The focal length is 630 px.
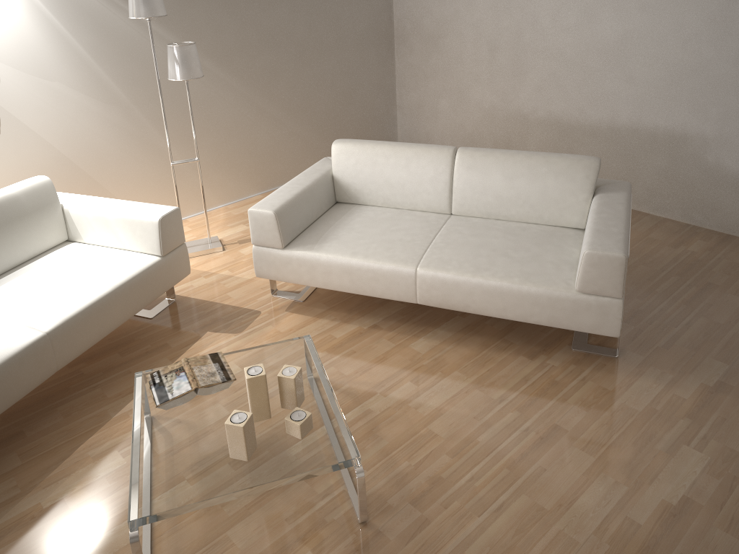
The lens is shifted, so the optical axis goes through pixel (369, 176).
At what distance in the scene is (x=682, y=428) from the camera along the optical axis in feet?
7.83

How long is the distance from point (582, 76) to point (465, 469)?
2.96m

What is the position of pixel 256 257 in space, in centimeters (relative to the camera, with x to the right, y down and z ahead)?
(-58, 42, 323)

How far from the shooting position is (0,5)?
3.49m

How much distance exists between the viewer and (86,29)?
3824mm

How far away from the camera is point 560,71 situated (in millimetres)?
4472

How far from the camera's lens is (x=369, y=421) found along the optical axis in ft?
8.21

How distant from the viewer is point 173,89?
429 cm

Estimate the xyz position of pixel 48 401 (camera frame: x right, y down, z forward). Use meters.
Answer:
(-1.38, 0.97, 2.71)

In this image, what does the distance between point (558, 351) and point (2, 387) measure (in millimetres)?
2281

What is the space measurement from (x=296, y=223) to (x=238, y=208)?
1.56m

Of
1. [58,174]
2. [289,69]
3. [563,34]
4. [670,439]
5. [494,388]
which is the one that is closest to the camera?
[670,439]

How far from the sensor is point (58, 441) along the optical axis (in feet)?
8.12

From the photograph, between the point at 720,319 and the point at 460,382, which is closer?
the point at 460,382

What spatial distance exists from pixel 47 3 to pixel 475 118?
3.16m

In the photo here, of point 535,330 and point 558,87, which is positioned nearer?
point 535,330

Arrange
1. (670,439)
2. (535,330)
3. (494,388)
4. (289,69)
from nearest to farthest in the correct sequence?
(670,439) → (494,388) → (535,330) → (289,69)

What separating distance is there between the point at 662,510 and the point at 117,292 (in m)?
2.31

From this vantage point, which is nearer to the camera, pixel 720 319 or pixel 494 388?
pixel 494 388

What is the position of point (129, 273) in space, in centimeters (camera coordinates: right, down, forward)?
(-113, 46, 296)

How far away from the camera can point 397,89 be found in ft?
18.8

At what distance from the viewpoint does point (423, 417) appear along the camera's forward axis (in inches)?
98.8

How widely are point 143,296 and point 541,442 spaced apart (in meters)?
1.89
